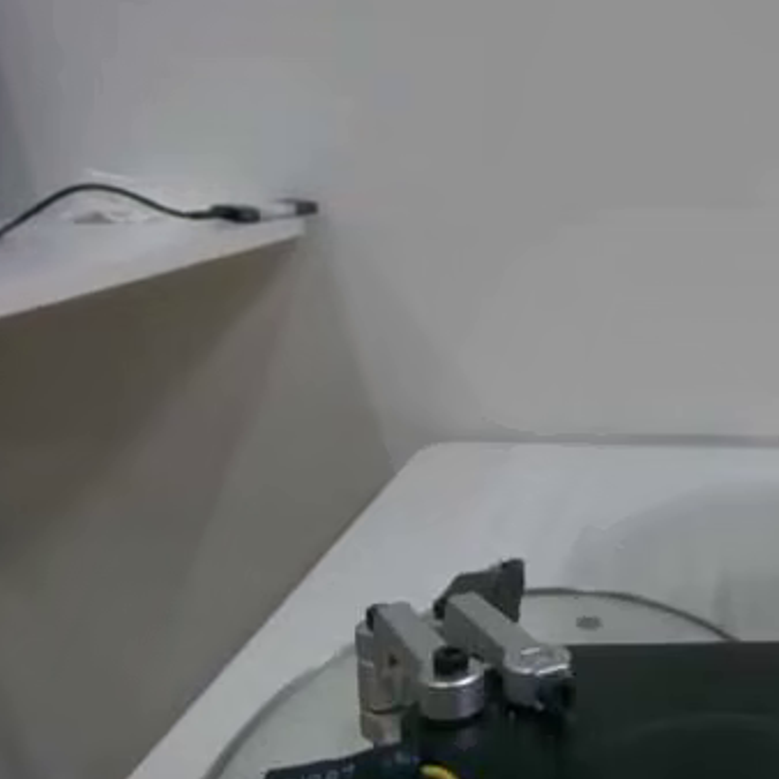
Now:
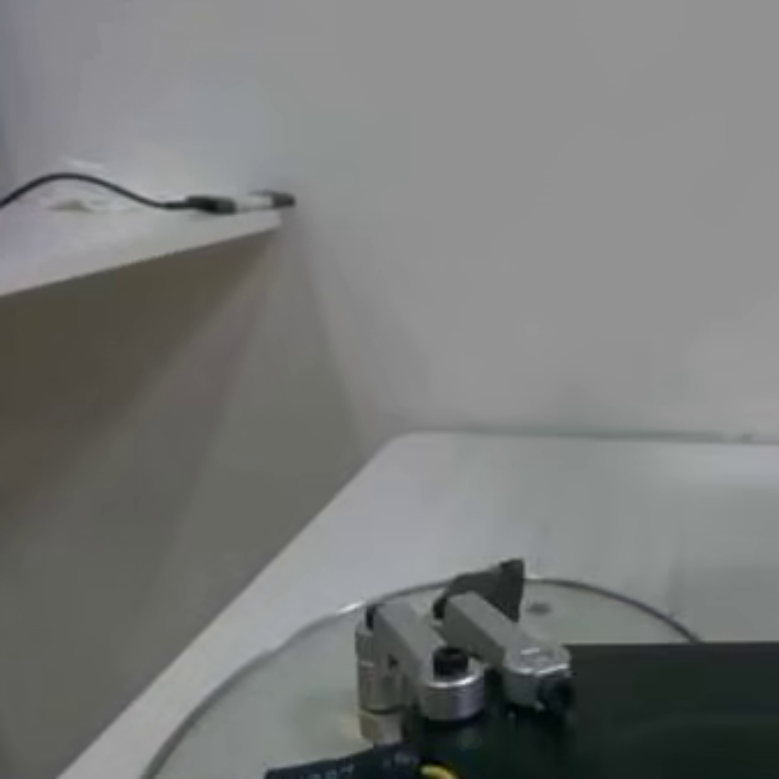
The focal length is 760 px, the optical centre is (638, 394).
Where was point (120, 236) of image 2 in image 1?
[142, 248]
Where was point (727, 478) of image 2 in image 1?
[766, 481]
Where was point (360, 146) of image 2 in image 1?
[383, 150]
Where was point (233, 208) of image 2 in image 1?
[257, 217]
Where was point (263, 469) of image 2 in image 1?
[289, 481]
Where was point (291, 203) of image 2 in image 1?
[314, 211]
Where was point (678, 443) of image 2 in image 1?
[713, 447]
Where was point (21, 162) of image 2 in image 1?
[43, 174]
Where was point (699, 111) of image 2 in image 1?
[730, 106]
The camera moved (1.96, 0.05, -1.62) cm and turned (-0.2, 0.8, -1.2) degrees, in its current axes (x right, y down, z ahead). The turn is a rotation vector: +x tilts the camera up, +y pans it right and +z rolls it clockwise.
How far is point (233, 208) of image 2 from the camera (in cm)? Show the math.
Same point in image 1: (257, 217)
Lens distortion: small
Without the rotation = (257, 217) rotated by (0.2, -0.8, 1.2) degrees = (247, 205)
Disparity in x = 247 - 233 = 14 px
Pixels from centre = 247 - 638 = -391 px
Depth = (focal length * move right - pixels from centre * move ahead) / disparity = (760 * 1.96 - (-391) * (-1.62)) / 14 = (1489.6 - 633.42) / 14 = 856.18 / 14 = 61.2 cm
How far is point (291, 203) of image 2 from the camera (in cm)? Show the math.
Same point in image 1: (314, 211)
Lens distortion: small
Without the rotation = (314, 211) rotated by (0.2, -0.8, 1.2) degrees = (305, 200)
Disparity in x = 305 - 291 = 14 px
Pixels from centre = 305 - 638 = -333 px
Depth = (focal length * move right - pixels from centre * move ahead) / disparity = (760 * 1.96 - (-333) * (-1.62)) / 14 = (1489.6 - 539.46) / 14 = 950.14 / 14 = 67.9 cm
